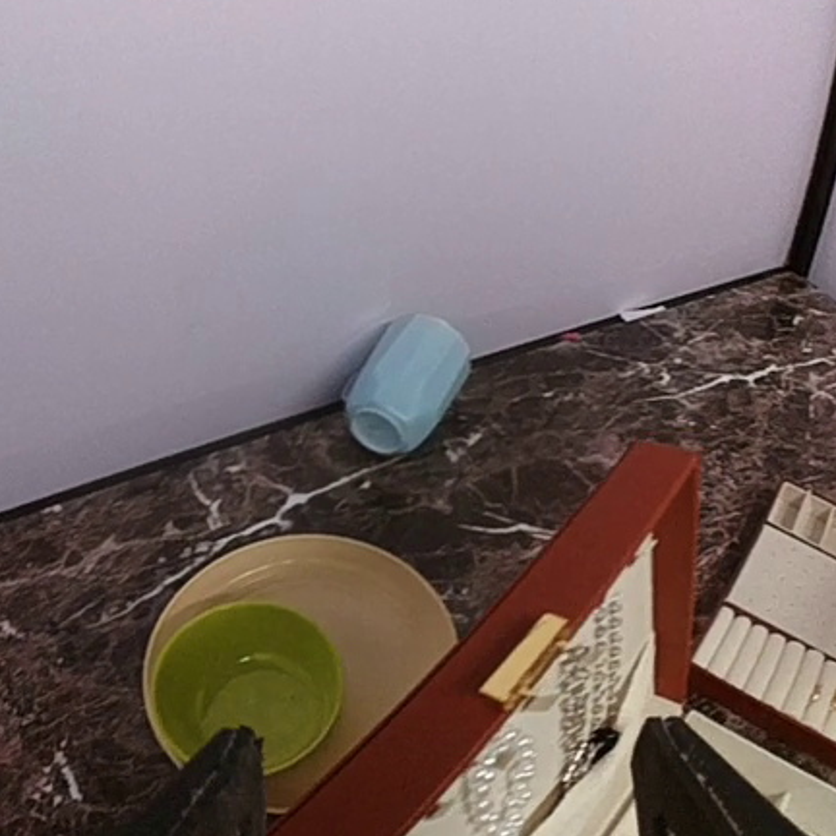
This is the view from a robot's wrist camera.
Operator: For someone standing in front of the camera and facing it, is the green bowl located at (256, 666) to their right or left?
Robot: right
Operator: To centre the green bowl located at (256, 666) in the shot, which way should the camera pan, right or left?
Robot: left
